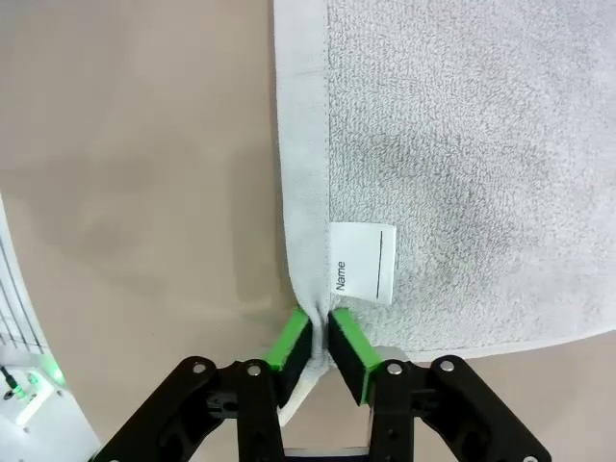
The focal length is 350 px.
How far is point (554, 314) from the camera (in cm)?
15.2
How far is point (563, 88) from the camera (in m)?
0.111
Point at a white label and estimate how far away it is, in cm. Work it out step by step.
Position in the image: (362, 247)
Edges: (330, 263), (394, 263)
Size in pixels = 394 - 330 = 64 px
Physical size ~ 2.6 cm
Depth = focal length * physical size / size in pixels = 350 * 2.6 / 64 = 14.2 cm
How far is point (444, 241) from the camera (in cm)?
13.7
